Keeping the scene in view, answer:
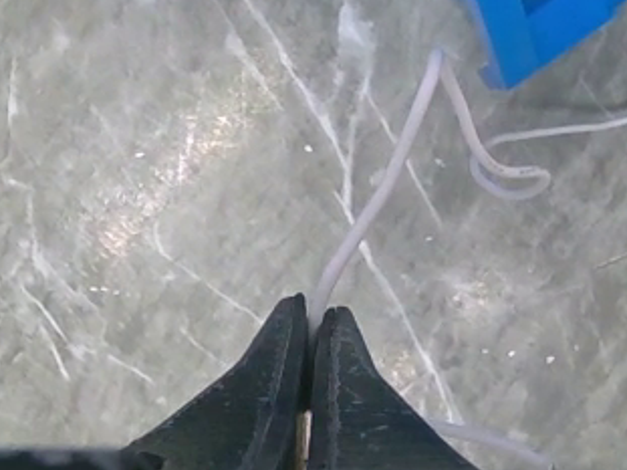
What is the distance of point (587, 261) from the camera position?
0.302 m

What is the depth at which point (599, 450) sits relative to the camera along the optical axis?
31.5cm

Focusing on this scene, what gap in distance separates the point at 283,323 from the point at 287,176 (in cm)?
17.8

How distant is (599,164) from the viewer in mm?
295

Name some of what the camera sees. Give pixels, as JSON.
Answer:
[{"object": "white cable", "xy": [396, 164]}]

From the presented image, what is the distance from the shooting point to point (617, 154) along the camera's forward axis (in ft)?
0.964

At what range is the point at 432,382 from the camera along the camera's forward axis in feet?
1.032

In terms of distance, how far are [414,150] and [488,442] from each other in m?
0.122

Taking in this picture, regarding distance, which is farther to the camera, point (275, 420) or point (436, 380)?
point (436, 380)

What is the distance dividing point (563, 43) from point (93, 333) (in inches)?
8.21

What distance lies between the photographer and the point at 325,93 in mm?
298

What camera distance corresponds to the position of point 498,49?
0.218 m

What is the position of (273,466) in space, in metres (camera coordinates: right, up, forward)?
(-0.004, -0.022, 0.077)

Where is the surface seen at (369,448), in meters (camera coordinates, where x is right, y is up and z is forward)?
(0.006, -0.022, 0.082)

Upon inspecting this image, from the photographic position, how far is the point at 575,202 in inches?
11.74

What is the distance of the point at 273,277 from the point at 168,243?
4.3cm

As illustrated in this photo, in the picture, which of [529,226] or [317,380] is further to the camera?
[529,226]
